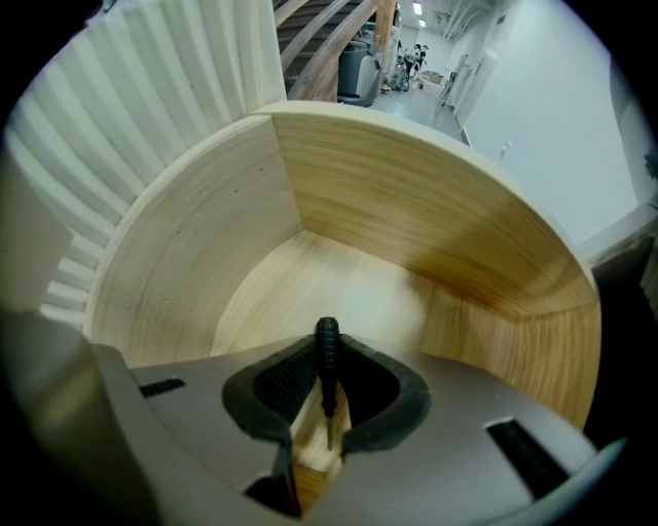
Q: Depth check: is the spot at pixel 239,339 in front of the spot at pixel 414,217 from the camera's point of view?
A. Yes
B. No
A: B. No
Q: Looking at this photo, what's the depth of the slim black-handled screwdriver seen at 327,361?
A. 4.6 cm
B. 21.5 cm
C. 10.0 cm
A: C. 10.0 cm
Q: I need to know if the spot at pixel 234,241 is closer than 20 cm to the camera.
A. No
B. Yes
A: B. Yes
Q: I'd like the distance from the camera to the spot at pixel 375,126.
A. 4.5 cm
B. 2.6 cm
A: A. 4.5 cm
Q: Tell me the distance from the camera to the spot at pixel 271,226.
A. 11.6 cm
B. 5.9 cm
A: A. 11.6 cm
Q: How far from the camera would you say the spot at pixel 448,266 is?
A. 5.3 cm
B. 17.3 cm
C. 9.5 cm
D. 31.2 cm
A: C. 9.5 cm
